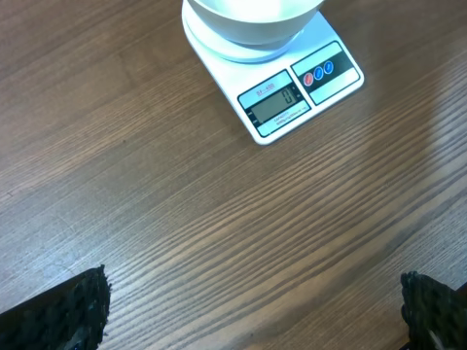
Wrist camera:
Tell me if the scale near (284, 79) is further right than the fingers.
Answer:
Yes
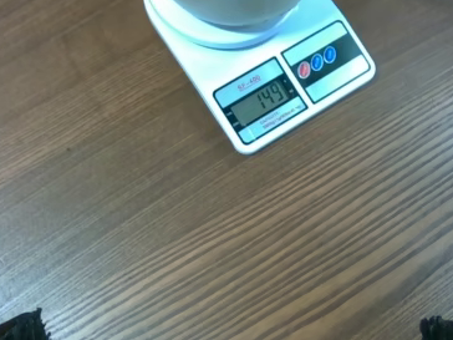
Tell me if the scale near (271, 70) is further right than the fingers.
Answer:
Yes
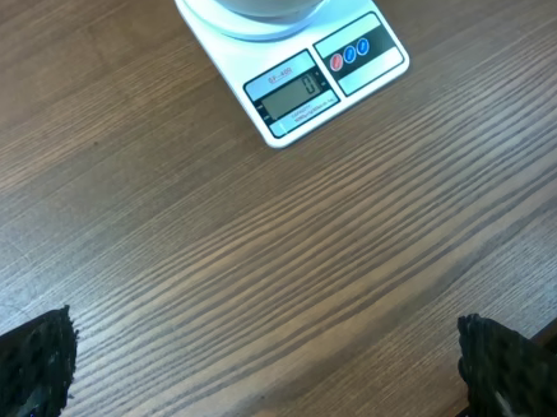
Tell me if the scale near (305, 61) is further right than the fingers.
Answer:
Yes
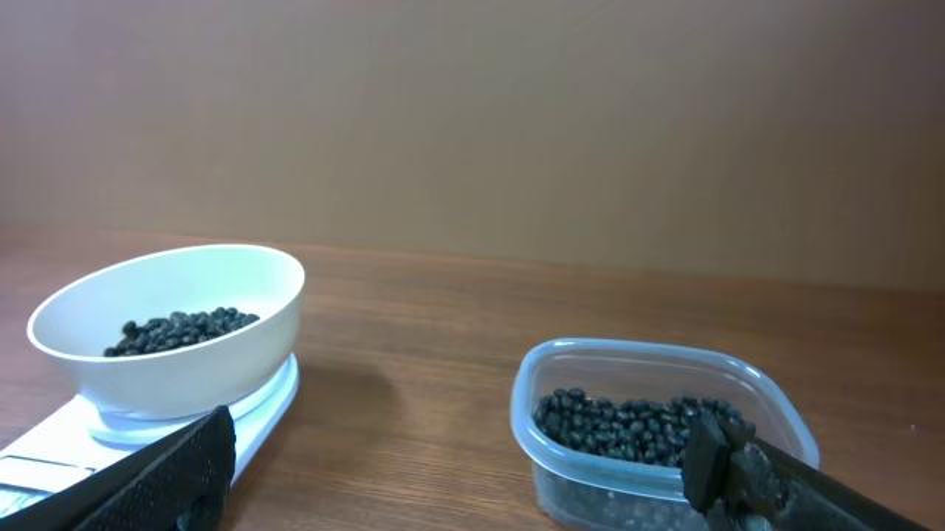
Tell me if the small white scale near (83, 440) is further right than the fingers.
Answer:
No
